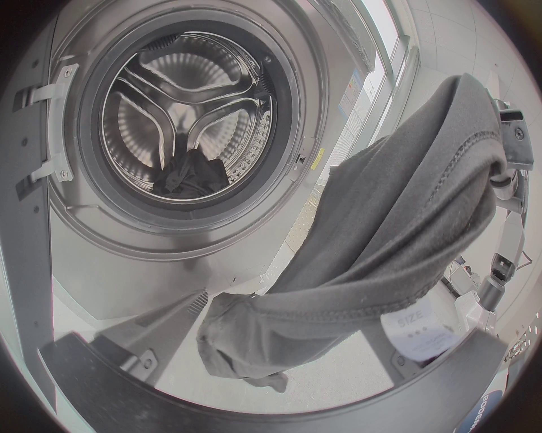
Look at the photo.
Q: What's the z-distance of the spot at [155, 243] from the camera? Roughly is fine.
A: 8 in
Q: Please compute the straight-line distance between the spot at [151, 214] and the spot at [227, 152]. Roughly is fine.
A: 16 in
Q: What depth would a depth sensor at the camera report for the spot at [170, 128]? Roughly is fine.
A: 13 in
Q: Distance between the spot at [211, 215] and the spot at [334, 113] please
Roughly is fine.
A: 13 in
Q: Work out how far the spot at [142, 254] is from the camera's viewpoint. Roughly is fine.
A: 8 in
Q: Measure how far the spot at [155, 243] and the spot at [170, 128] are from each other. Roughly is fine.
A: 13 in
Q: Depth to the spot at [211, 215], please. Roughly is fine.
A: 10 in
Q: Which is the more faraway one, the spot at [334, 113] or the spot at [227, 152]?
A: the spot at [227, 152]
